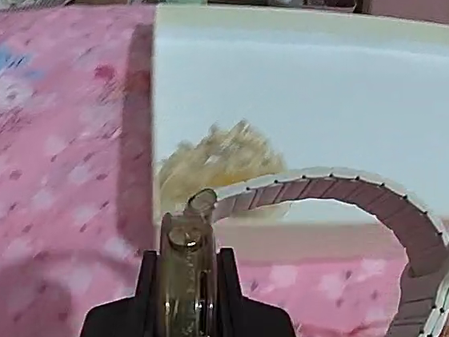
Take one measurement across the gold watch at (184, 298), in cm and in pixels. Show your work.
True size ~ 1.1 cm
Opposite edges: (157, 298), (216, 300)
Size in the image = sqrt((216 - 157)**2 + (300 - 298)**2) = 59 px
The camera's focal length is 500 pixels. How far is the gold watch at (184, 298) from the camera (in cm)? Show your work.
Distance = focal length * true size / size in the image = 500 * 1.1 / 59 = 9.3 cm
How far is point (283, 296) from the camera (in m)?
0.233
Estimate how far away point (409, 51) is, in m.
0.432
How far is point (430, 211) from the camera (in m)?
0.114
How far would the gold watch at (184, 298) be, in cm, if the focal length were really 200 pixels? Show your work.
Distance = focal length * true size / size in the image = 200 * 1.1 / 59 = 3.7 cm
